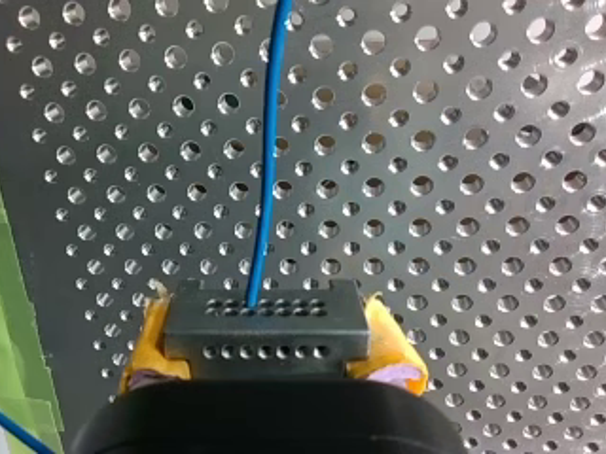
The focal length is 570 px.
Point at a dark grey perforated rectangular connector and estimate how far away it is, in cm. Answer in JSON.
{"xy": [290, 337], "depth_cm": 11.3}
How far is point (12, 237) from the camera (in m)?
0.292
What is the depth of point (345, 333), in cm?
11.3
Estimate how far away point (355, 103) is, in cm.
23.3
